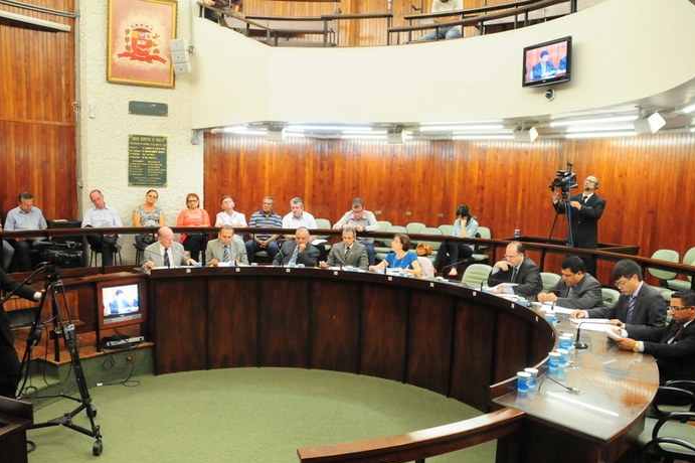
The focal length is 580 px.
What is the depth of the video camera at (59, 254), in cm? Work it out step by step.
Edges: (40, 253), (83, 253)
True size across the view ~ 37.3 cm
Size in the image = 83 - 40 = 43 px
Distance = focal length * true size / size in the image = 580 * 37.3 / 43 = 503.1 cm
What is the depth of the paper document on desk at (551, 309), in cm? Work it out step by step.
Edges: (534, 306), (577, 309)
True size across the view ~ 36.1 cm
Size in the image = sqrt((577 - 534)**2 + (309 - 306)**2) = 43 px
Distance = focal length * true size / size in the image = 580 * 36.1 / 43 = 486.9 cm
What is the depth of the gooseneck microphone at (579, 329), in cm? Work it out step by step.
Edges: (578, 323), (584, 349)
True size across the view ~ 17.8 cm
Size in the image = sqrt((584 - 578)**2 + (349 - 323)**2) = 27 px
Distance = focal length * true size / size in the image = 580 * 17.8 / 27 = 382.4 cm
